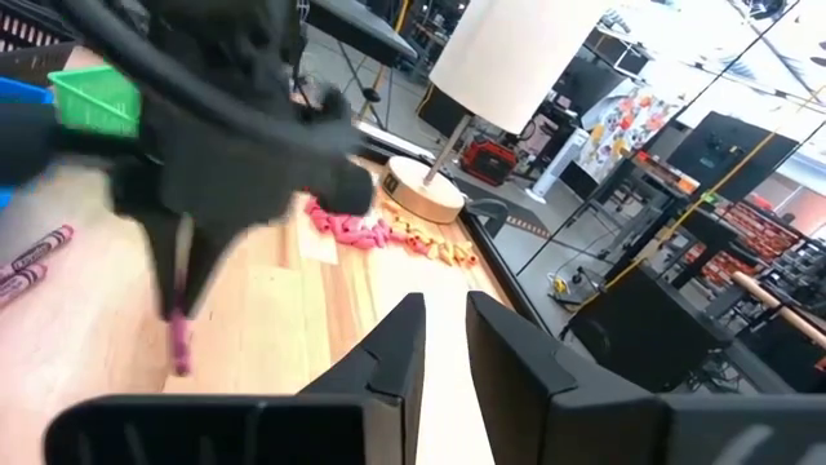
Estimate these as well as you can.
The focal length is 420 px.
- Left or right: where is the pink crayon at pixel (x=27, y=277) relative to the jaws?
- Left for the pink crayon at pixel (x=27, y=277).
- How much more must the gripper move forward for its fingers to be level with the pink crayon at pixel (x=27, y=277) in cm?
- 12.5 cm along the approach axis.
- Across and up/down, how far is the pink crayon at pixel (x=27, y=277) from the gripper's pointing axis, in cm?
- Go 23.8 cm to the left and 5.4 cm down.
